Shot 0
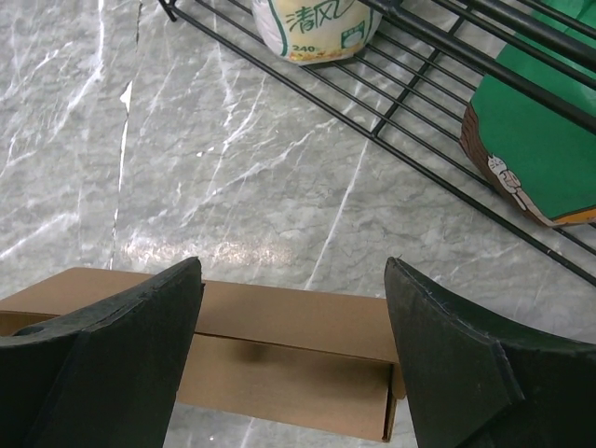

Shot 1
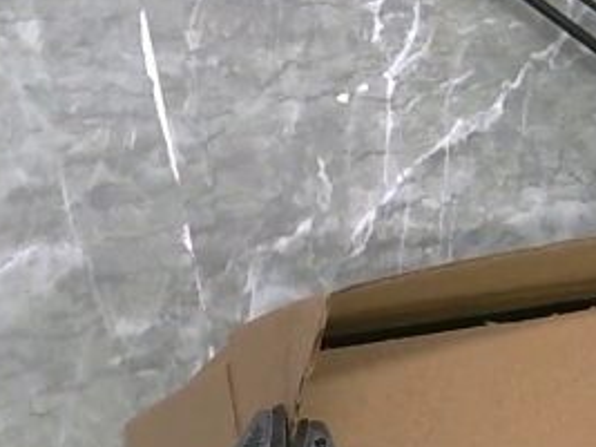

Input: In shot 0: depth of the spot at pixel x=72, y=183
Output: 0.311 m.
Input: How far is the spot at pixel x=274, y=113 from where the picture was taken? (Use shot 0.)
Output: 0.299 m.
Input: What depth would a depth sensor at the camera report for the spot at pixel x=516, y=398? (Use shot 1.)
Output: 0.192 m.
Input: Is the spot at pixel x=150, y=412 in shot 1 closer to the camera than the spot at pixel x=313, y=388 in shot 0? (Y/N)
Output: N.
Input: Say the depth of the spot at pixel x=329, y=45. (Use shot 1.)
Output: 0.333 m.
